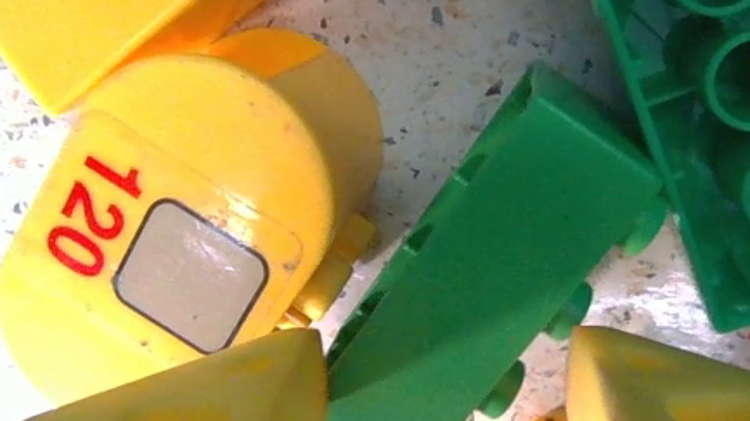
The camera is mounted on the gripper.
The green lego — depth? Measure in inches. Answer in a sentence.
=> I'd estimate 3.5 in.
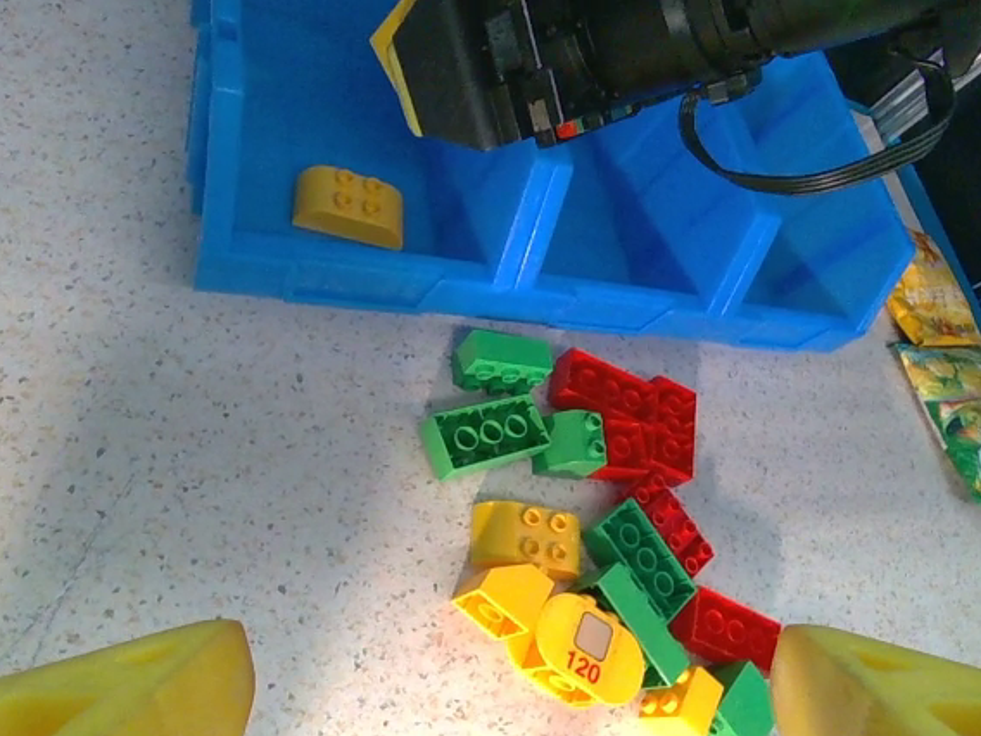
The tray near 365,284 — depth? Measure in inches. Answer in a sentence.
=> I'd estimate 13.0 in.
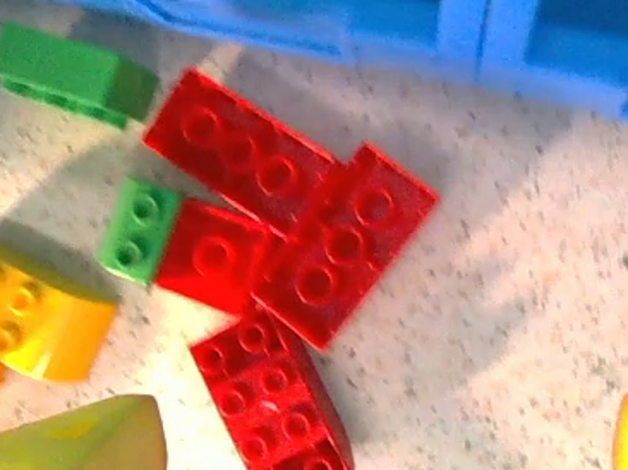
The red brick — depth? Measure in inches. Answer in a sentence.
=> I'd estimate 8.6 in.
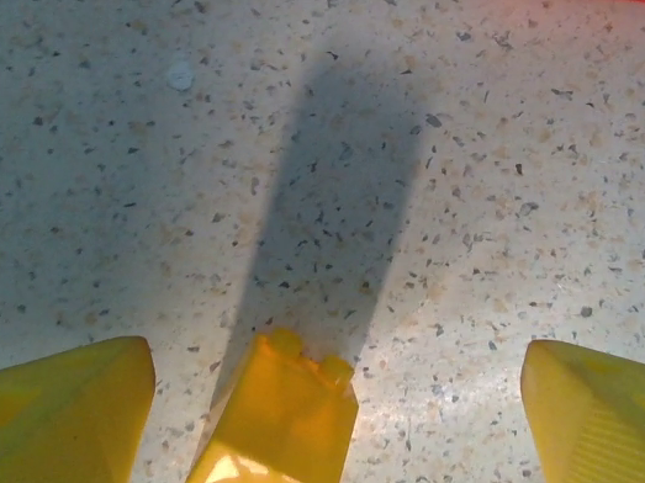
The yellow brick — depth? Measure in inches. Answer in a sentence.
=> I'd estimate 4.4 in.
